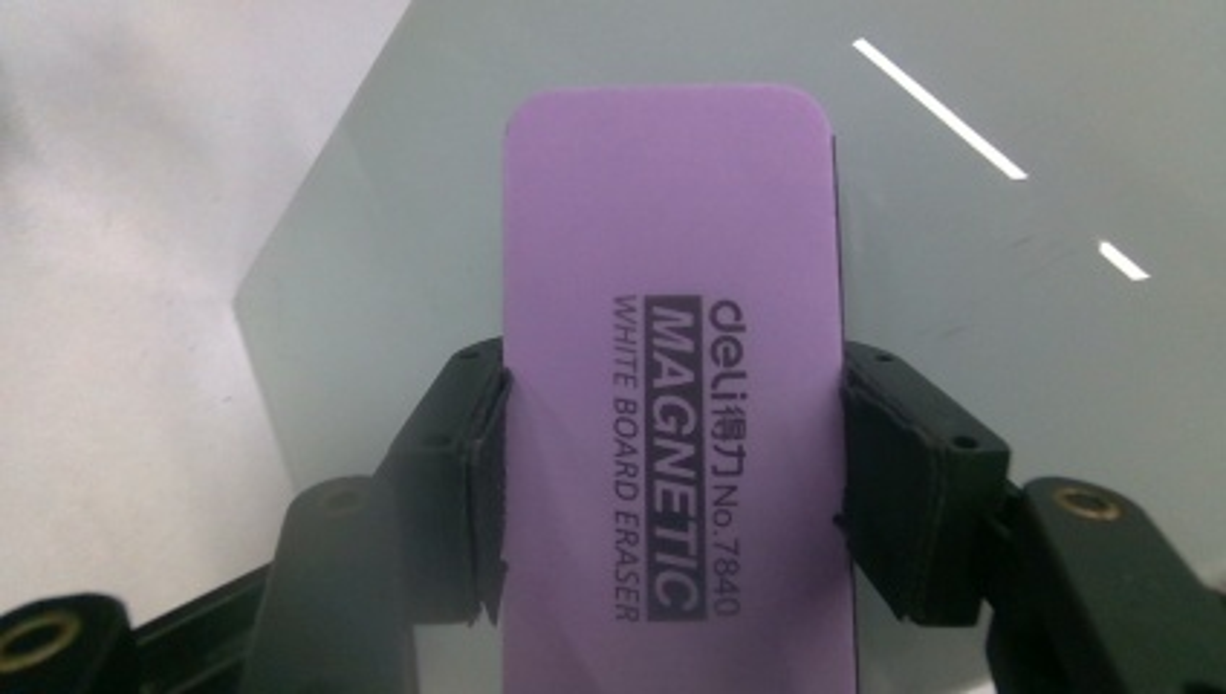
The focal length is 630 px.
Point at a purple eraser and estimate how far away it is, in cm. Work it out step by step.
Pixel: (678, 594)
Opposite edges: (513, 390), (837, 390)
Span in the image = 837 - 513 = 324 px
Actual span ≈ 4.5 cm
Depth = focal length * actual span / span in the image = 630 * 4.5 / 324 = 8.8 cm
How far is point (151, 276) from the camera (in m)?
0.240
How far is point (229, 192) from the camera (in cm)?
27.9
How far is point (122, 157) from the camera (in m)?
0.267
